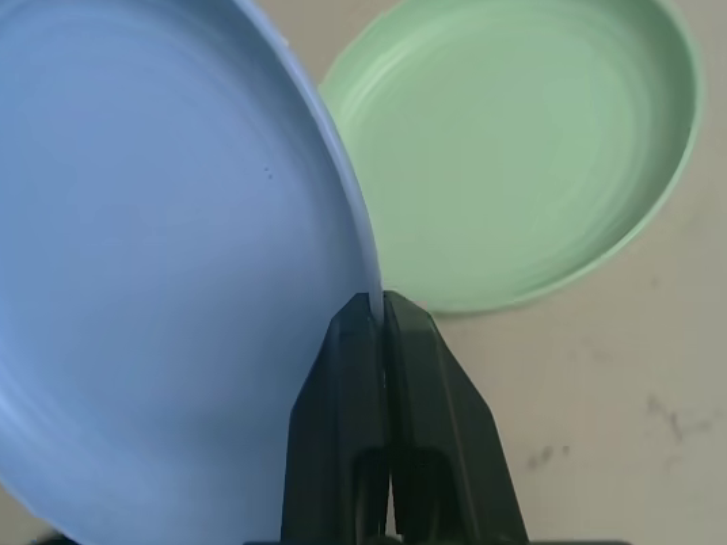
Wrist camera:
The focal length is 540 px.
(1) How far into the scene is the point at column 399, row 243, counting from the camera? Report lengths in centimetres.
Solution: 28.3cm
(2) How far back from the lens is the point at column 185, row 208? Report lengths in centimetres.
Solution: 15.2cm
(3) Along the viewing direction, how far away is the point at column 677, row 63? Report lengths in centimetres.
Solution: 23.7cm
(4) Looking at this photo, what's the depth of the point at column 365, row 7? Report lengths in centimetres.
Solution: 36.5cm
